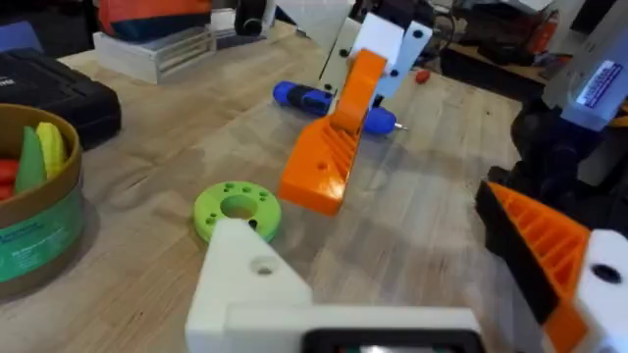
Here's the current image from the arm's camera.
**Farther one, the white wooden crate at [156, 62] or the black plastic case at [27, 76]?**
the white wooden crate

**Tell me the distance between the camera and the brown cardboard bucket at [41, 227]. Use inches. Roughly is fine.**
Approximately 10 inches.

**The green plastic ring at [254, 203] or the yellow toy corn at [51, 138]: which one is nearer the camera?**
The yellow toy corn.

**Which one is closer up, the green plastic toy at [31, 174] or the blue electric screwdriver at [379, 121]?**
The green plastic toy, by the look of it.

